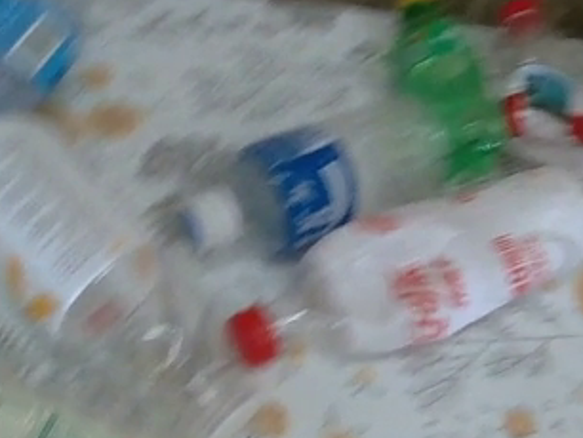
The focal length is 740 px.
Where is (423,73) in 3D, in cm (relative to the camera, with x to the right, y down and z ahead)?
(9.0, -9.8, 49.5)

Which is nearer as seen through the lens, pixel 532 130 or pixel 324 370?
pixel 324 370

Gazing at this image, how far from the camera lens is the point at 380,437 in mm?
378

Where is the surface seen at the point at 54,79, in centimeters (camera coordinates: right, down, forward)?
(-13.8, -8.2, 44.6)

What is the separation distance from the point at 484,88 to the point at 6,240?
308mm

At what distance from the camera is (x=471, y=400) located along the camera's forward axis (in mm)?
401

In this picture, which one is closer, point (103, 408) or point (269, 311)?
point (103, 408)

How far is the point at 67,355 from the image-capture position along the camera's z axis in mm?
372

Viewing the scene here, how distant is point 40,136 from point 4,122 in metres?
0.02

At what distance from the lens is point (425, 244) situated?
40.5cm

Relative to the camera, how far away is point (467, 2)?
0.63m

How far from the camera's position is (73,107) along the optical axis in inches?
18.54

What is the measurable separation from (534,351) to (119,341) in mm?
239

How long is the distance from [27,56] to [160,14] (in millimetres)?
135

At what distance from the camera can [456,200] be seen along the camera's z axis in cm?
43.9

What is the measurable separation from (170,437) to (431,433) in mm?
145

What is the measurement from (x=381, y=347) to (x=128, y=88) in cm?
23.8

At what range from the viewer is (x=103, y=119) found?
469 millimetres

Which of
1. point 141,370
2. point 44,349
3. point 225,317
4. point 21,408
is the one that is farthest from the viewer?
point 225,317

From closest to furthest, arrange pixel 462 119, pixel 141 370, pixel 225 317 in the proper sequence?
pixel 141 370 < pixel 225 317 < pixel 462 119

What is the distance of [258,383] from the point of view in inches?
15.09

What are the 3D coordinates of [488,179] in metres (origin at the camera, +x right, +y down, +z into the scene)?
(0.135, -0.027, 0.497)

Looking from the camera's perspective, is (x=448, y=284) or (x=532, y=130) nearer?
(x=448, y=284)
